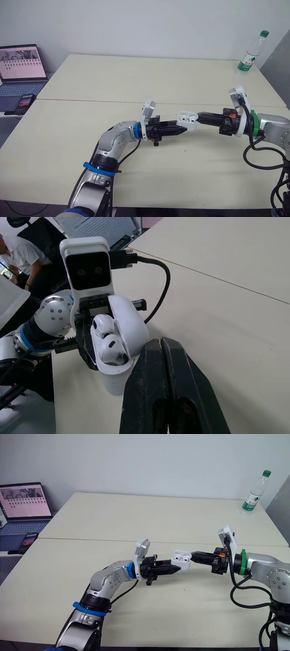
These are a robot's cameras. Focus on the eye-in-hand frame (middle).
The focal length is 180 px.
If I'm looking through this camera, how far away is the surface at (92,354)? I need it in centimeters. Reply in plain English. The distance between the lens and the surface at (92,354) is 12.6 centimeters.
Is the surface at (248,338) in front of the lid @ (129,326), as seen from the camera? no
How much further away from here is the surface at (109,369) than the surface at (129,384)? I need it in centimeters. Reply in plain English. Taking the surface at (129,384) as the reference, the surface at (109,369) is farther away by 3.5 centimeters.
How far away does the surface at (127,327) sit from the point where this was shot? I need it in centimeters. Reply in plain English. The surface at (127,327) appears at a camera distance of 9.4 centimeters.
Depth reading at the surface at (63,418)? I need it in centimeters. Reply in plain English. In this image, the depth of the surface at (63,418) is roughly 29.9 centimeters.
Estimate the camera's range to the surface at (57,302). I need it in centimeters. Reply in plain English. The surface at (57,302) lies at roughly 27.0 centimeters from the camera.
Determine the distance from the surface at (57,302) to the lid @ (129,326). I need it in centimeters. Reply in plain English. A straight line from the surface at (57,302) to the lid @ (129,326) would be 22.0 centimeters long.
